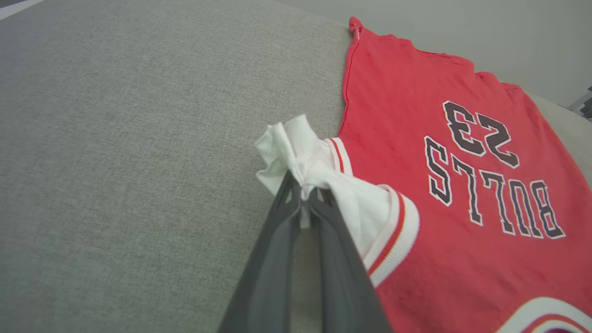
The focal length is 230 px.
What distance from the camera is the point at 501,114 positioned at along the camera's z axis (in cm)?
30.0

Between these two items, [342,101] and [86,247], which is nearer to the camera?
[86,247]

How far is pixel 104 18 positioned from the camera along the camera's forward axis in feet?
0.764

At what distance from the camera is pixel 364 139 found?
20.4cm

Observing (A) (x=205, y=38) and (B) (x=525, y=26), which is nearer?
(A) (x=205, y=38)

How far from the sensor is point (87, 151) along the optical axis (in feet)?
0.482

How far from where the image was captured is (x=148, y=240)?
131mm

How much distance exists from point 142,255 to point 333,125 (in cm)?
17.1

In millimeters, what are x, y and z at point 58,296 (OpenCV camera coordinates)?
(-124, 72, 110)

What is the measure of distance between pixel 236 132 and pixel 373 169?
0.382 ft

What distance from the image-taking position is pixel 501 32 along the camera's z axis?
54.6 cm

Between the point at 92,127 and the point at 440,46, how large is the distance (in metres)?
0.749

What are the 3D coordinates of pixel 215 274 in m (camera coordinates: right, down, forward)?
(-0.047, 0.068, 0.131)

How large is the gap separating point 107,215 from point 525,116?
510mm

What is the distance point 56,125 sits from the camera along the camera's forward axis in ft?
0.494

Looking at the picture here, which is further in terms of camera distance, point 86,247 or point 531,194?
point 531,194

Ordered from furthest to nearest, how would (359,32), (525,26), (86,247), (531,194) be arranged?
(525,26) → (359,32) → (531,194) → (86,247)

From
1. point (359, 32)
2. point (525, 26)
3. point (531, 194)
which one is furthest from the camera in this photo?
point (525, 26)

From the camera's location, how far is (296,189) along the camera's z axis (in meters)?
0.087

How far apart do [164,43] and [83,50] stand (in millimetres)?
70

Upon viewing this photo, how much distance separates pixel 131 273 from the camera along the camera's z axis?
0.122 metres

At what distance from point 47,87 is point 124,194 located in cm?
11.9

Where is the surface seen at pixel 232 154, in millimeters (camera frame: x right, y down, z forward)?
(-47, -4, 169)
